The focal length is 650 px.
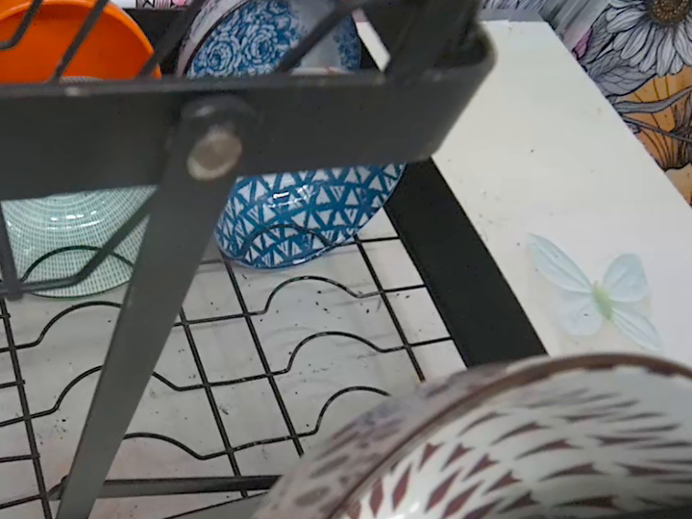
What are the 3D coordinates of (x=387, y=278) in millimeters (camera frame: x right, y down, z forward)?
(21, 13, 421)

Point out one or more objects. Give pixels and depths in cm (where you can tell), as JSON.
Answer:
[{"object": "blue floral bowl", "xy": [264, 32], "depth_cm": 42.5}, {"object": "pale teal bowl", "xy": [62, 238]}, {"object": "orange bowl", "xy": [48, 32]}, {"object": "blue triangle-patterned bowl", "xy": [298, 219], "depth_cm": 41.5}]

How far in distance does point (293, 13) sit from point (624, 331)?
12.37 inches

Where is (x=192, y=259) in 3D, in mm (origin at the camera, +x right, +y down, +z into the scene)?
(-27, 0, 110)

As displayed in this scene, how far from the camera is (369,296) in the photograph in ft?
1.34

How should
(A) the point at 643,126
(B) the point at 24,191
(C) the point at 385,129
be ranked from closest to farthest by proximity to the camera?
(B) the point at 24,191 < (C) the point at 385,129 < (A) the point at 643,126

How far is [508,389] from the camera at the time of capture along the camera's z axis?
0.10 meters

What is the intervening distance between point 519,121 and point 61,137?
57.6 cm

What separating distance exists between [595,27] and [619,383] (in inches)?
29.93

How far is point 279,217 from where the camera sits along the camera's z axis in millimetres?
411

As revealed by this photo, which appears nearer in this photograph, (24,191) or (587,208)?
(24,191)

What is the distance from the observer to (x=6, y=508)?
25.7cm

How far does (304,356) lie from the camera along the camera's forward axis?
0.37 m

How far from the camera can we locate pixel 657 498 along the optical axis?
128mm

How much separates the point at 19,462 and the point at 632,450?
256 mm

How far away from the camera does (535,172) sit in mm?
588

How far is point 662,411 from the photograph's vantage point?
0.11 meters
